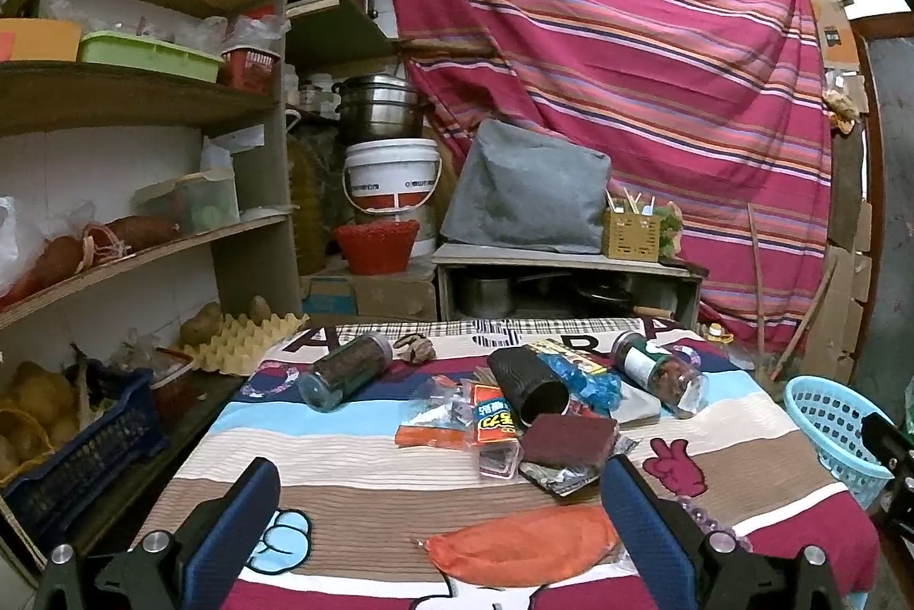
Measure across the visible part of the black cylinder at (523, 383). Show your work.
True size ≈ 5.1 cm
Endpoints: (504, 396), (550, 368)
Size in the image = √((550 - 504)² + (396 - 368)²) = 54 px
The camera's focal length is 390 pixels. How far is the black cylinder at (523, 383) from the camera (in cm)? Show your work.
Depth = focal length × true size / size in the image = 390 × 5.1 / 54 = 36.8 cm
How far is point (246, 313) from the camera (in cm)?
96.7
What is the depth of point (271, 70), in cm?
66.6
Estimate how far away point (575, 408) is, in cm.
40.9
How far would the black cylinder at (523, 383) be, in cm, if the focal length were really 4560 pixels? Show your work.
Depth = focal length × true size / size in the image = 4560 × 5.1 / 54 = 430.7 cm
